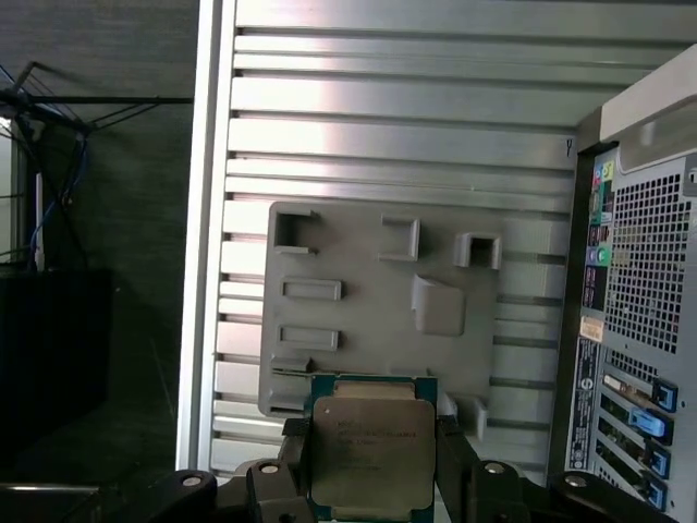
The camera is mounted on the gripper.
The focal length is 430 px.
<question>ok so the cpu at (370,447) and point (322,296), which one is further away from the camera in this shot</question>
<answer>Point (322,296).</answer>
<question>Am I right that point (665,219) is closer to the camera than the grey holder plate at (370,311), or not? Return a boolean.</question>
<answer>True</answer>
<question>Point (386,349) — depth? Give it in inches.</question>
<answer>Approx. 16.1 inches.</answer>
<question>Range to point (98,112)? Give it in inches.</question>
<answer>Approx. 49.6 inches.</answer>
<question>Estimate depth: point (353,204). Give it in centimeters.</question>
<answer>Approx. 41.4 centimeters.</answer>
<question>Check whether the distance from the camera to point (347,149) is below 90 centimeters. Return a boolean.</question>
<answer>True</answer>
